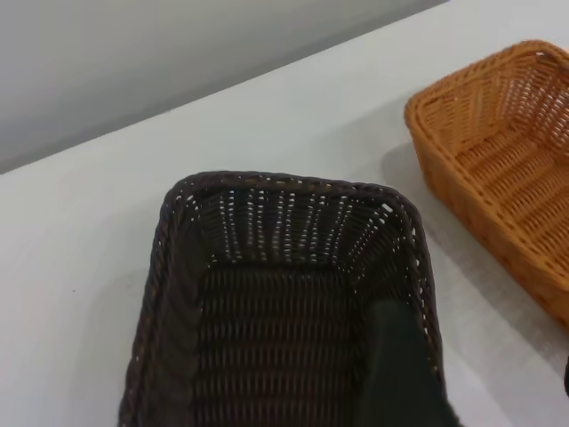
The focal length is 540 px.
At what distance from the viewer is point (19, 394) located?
437mm

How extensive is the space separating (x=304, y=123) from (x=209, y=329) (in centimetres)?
27.8

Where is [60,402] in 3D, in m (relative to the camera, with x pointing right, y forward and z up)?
(-0.181, 0.435, -0.145)

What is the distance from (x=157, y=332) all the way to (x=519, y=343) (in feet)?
1.049

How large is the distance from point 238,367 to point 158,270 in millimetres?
115

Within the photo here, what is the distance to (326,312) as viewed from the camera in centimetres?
48.2

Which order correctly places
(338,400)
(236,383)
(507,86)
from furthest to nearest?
1. (507,86)
2. (236,383)
3. (338,400)

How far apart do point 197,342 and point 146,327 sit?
0.099 m

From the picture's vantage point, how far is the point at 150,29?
1.997 feet

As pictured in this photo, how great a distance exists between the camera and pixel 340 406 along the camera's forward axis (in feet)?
0.297

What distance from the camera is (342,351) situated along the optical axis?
4.21 inches

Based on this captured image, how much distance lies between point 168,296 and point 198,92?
403 millimetres

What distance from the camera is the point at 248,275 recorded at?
497 mm

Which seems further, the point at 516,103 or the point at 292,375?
the point at 516,103

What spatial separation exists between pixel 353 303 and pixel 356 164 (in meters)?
0.177

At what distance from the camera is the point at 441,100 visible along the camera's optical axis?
51.8 centimetres

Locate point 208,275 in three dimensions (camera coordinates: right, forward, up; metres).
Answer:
(-0.074, 0.492, -0.050)

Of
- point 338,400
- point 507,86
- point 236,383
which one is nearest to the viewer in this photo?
point 338,400

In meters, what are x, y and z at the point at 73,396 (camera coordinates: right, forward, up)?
(-0.173, 0.439, -0.141)

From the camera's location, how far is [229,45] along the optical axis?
688 mm

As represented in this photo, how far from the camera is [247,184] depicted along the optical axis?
0.435 m

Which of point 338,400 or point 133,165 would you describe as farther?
point 133,165
